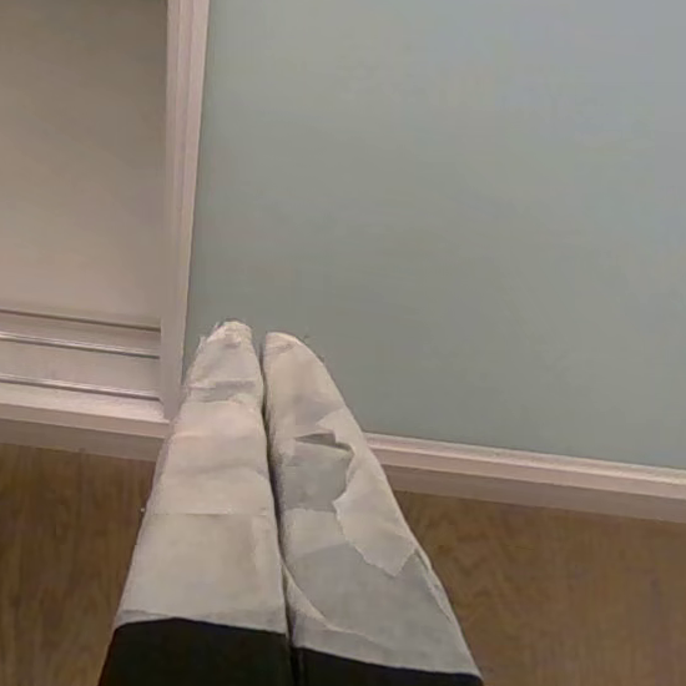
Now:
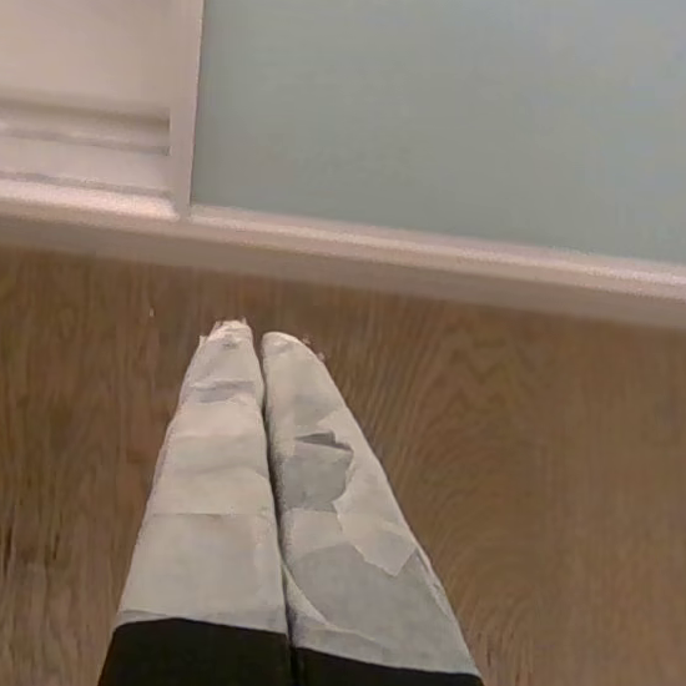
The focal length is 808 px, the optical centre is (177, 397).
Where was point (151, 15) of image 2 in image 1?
[143, 233]
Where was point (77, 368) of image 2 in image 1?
[69, 566]
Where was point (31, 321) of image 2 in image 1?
[25, 518]
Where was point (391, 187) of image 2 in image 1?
[368, 401]
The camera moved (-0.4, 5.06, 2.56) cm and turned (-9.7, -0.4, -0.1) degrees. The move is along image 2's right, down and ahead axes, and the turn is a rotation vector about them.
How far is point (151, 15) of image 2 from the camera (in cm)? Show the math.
Same point in image 1: (143, 233)
Lens distortion: small
Without the rotation = (143, 233) rotated by (9.7, 0.4, 0.1) degrees = (147, 84)
Disparity in y = 84 − 15 = 69 px
Pixels from centre = 84 − 397 = -313 px
Depth = (focal length × move down − pixels from centre × move ahead) ÷ disparity = (808 × 5.06 − (-313) × 2.56) ÷ 69 = (4088.48 − (-801.28)) ÷ 69 = 4889.76 ÷ 69 = 70.9 cm
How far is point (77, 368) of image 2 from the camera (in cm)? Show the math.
Same point in image 1: (69, 566)
Lens distortion: small
Without the rotation = (69, 566) rotated by (9.7, 0.4, 0.1) degrees = (77, 427)
Disparity in y = 427 − 368 = 59 px
Pixels from centre = 427 − 397 = 30 px
Depth = (focal length × move down − pixels from centre × move ahead) ÷ disparity = (808 × 5.06 − 30 × 2.56) ÷ 59 = (4088.48 − 76.8) ÷ 59 = 4011.68 ÷ 59 = 68.0 cm
